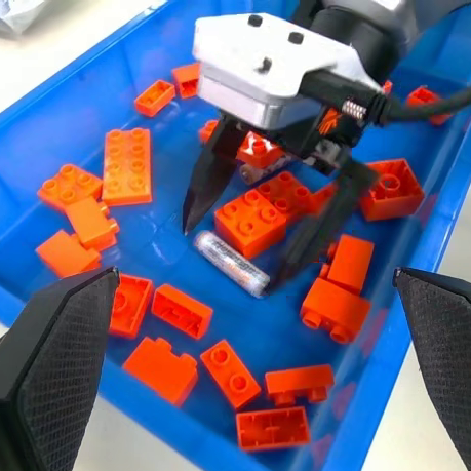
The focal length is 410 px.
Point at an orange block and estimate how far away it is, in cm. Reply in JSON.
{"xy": [231, 374], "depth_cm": 18.6}
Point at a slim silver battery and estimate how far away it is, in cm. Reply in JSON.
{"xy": [207, 243], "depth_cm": 22.5}
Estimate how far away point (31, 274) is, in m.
0.229
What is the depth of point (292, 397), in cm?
18.4
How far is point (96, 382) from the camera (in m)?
0.086
